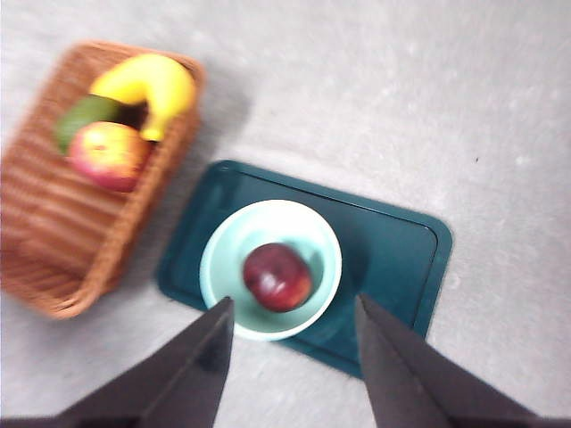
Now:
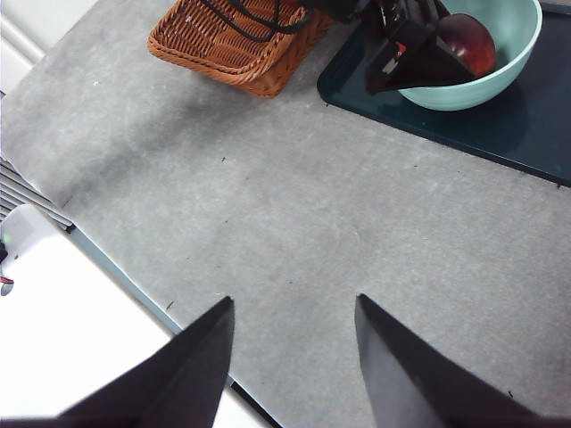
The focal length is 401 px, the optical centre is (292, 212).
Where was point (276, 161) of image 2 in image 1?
hidden
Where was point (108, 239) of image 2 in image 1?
out of view
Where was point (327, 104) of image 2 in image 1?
[171, 300]
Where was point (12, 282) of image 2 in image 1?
out of view
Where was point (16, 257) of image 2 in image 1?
out of view
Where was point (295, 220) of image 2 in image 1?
out of view
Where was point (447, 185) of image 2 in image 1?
[290, 395]
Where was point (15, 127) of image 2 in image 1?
out of view
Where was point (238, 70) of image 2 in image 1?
[63, 305]
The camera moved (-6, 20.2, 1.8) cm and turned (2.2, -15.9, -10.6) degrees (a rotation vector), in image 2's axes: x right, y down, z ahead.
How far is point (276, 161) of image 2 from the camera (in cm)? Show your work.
Match in image 1: hidden, so can't triangulate
Depth by eye ≈ 39.8 cm
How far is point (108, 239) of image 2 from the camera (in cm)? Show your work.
Match in image 1: out of view, so can't triangulate
Depth by eye ≈ 43.4 cm
